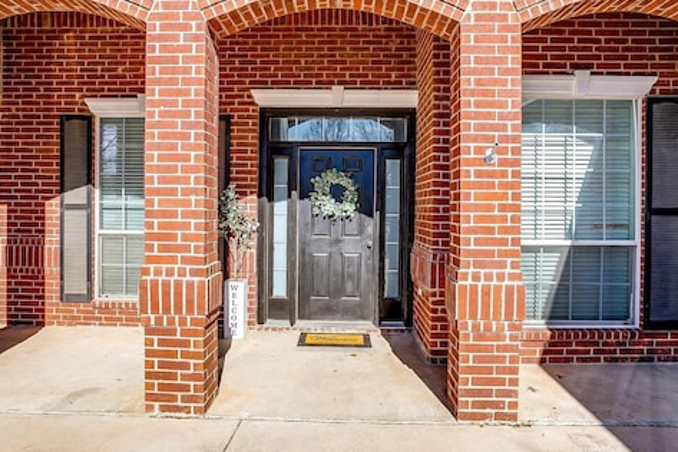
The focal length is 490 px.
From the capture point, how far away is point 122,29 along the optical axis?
17.8 ft

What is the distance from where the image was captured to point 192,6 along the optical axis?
11.4 ft

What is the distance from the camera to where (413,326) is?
563 centimetres

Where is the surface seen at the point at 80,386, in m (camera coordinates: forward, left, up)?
(4.04, 2.11, -1.31)

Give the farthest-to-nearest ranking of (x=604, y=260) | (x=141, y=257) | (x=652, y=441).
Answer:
(x=141, y=257)
(x=604, y=260)
(x=652, y=441)

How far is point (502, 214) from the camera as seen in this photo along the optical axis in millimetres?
3424

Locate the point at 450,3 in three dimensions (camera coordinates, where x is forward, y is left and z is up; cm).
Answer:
(341, -80, 159)

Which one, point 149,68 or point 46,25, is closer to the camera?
point 149,68

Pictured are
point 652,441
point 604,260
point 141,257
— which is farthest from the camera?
point 141,257

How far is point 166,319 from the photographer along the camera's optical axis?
3.51 metres

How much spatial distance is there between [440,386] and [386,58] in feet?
11.2

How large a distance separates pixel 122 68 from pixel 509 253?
15.3 feet

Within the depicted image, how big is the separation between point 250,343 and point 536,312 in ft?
9.72

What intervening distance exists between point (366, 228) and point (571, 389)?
2715mm

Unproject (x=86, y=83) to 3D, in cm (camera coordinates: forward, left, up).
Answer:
(554, 290, 164)

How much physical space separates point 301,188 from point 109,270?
246cm

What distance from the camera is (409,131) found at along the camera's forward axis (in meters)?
5.58

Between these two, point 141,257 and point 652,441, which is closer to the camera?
point 652,441

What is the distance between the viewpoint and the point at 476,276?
11.2 ft

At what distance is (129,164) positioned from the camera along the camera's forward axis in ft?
18.6

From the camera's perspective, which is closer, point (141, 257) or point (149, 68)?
point (149, 68)

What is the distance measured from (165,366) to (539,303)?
11.6ft

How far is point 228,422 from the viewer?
3.47 metres
